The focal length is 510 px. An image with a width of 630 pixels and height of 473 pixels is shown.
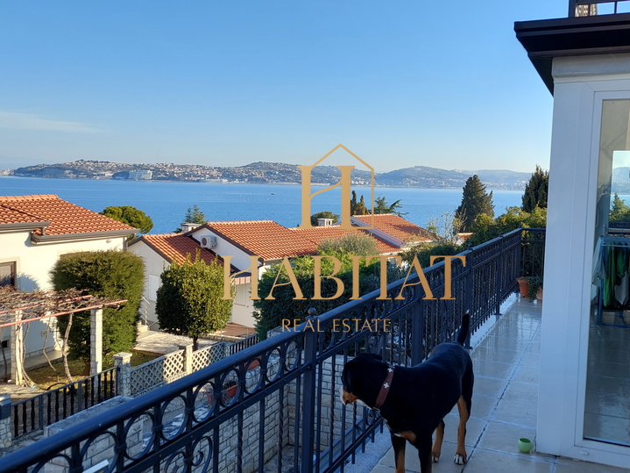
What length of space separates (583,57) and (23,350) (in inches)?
598

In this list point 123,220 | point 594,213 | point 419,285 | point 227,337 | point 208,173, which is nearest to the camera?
point 594,213

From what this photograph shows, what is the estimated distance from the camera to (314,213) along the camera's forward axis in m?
46.9

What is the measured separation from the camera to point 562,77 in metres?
2.78

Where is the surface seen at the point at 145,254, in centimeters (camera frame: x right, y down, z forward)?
(-746, 78, 2325)

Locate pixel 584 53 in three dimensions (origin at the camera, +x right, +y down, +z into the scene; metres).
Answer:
(1.46, -0.98, 2.69)

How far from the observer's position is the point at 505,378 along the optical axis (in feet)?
14.8

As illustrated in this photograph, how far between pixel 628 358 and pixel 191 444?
255 centimetres

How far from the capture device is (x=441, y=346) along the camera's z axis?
288cm

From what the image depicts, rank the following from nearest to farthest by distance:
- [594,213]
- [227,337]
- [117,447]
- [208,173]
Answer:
[117,447] < [594,213] < [227,337] < [208,173]

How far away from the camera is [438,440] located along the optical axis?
2.98 meters

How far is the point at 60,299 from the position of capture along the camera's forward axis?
1352 centimetres

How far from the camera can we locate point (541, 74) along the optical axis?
3109 millimetres

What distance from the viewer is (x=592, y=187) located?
2.77m

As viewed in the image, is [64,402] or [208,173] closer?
[64,402]

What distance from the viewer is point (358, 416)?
23.7ft

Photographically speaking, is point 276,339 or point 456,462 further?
point 456,462

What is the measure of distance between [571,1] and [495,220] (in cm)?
1074

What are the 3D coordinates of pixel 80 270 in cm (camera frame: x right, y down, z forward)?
(-650, 95, 1468)

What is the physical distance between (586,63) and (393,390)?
2.03 meters

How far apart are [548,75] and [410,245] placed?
2028cm

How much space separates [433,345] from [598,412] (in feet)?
5.17
